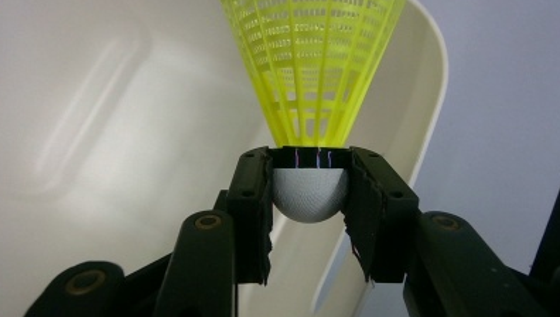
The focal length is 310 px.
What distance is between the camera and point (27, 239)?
24.7 centimetres

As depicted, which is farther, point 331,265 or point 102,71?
point 102,71

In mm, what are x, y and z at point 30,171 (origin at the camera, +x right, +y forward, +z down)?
(-205, 250, 11)

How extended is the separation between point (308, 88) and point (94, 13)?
0.794ft

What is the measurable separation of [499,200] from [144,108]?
304 millimetres

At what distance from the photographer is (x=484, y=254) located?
0.060 m

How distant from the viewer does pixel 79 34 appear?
25.1cm

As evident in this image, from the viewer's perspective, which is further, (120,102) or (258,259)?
(120,102)

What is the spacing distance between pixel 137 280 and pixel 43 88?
0.256m

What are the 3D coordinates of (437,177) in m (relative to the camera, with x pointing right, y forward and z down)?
(0.129, 0.249, 0.016)

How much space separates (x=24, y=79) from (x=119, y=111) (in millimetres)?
68

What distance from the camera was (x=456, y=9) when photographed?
273 mm

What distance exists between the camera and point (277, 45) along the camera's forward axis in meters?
0.089

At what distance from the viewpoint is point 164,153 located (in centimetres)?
25.7

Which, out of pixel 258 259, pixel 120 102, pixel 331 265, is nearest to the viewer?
pixel 258 259

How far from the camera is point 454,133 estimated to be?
255 millimetres

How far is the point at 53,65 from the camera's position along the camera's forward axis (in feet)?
0.804

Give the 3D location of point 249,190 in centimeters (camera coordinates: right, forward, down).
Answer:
(-0.8, 8.0, 0.8)

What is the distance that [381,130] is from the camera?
9.90 inches

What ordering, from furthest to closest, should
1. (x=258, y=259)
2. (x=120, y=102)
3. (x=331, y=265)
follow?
(x=120, y=102) > (x=331, y=265) > (x=258, y=259)

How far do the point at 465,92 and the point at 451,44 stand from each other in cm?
4.5

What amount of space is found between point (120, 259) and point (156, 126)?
0.367 ft
